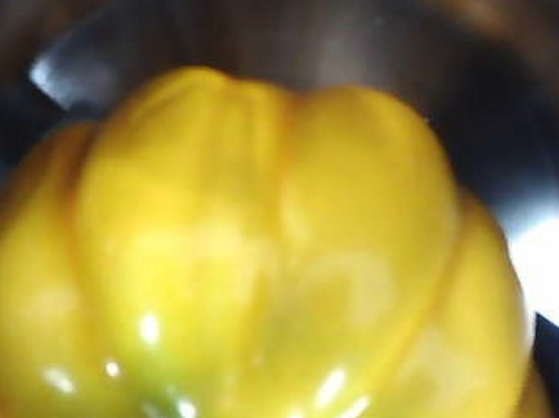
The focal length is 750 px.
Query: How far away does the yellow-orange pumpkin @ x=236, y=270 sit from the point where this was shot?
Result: 66 mm
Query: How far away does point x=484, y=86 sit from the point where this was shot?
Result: 117 mm
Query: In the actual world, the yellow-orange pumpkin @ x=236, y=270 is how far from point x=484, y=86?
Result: 66 mm
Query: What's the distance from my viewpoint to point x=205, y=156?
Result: 72 mm
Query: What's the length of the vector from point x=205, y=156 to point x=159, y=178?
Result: 5 mm
